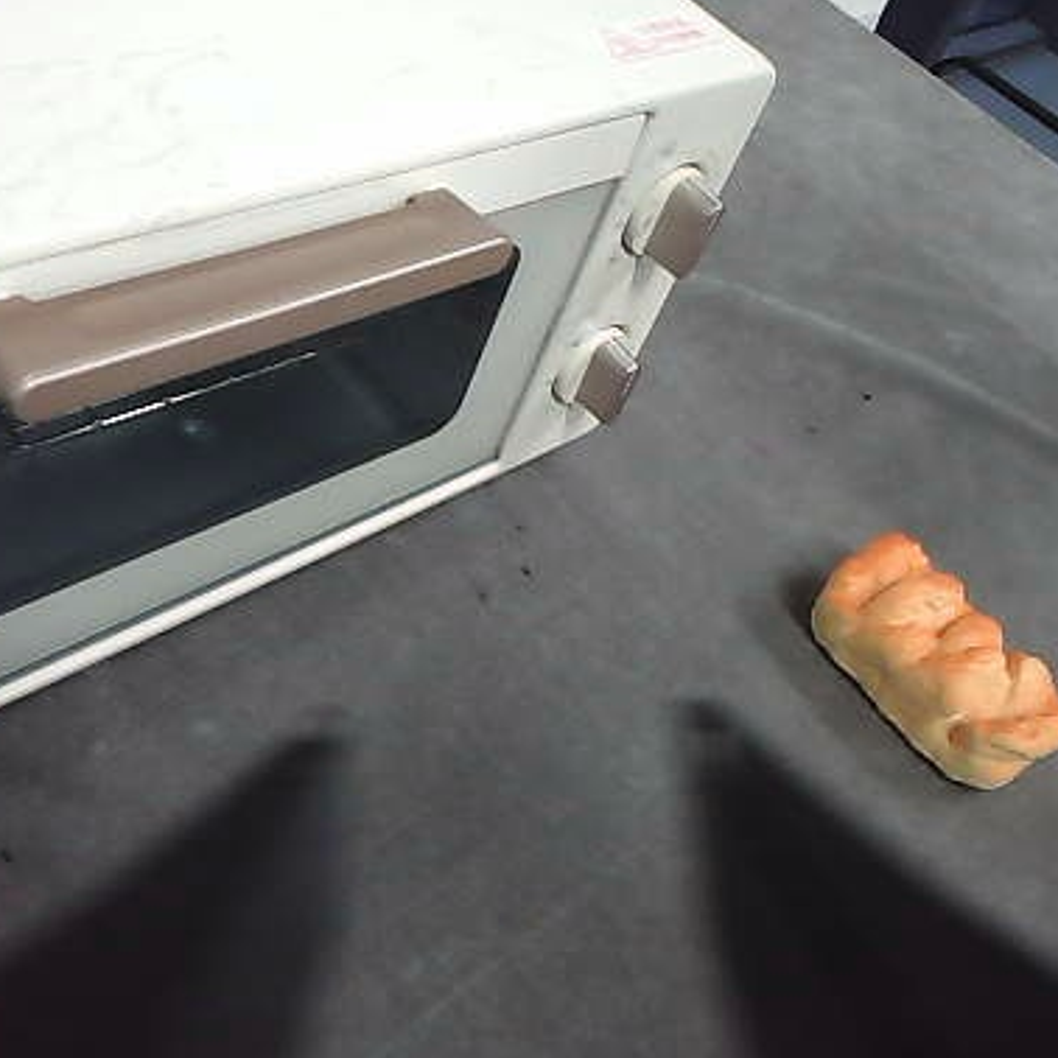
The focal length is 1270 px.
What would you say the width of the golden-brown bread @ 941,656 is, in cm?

Roughly 6.0 centimetres.

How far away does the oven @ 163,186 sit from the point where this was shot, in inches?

11.1 inches.

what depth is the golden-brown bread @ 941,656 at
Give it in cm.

49.9 centimetres, roughly.

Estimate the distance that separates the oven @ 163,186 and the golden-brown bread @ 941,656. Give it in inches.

Roughly 14.0 inches.

